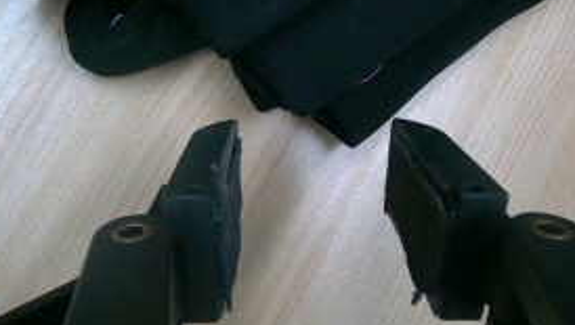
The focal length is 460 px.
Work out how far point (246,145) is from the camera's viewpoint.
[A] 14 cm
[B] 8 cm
[A]
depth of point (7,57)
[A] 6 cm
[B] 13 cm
[B]
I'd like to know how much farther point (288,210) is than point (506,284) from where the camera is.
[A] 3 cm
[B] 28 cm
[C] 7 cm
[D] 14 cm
[C]
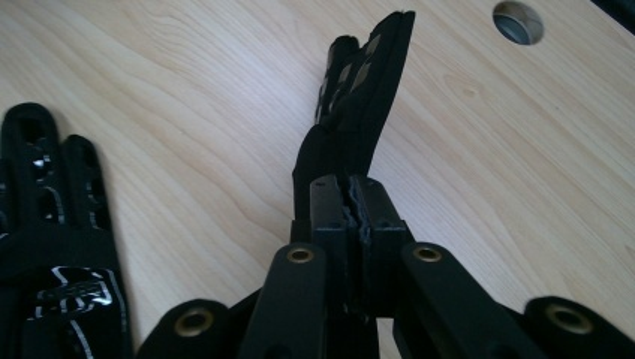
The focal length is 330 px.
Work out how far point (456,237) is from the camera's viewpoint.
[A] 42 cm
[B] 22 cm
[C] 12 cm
[B]
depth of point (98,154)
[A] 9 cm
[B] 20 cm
[B]
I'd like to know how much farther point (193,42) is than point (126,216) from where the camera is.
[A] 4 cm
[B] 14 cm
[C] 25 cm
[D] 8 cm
[A]
